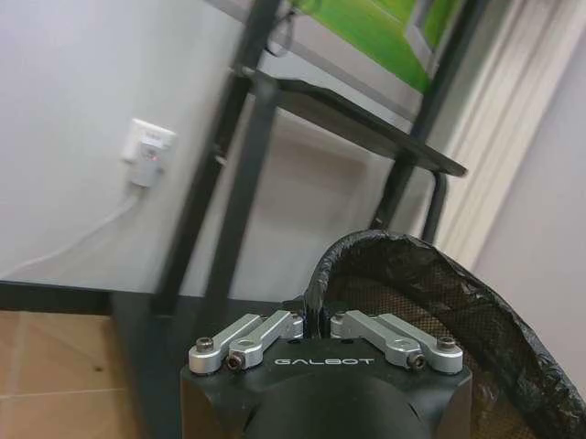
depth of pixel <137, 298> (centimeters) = 74.7
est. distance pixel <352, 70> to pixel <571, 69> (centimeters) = 75.0
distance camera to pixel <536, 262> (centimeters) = 110.7
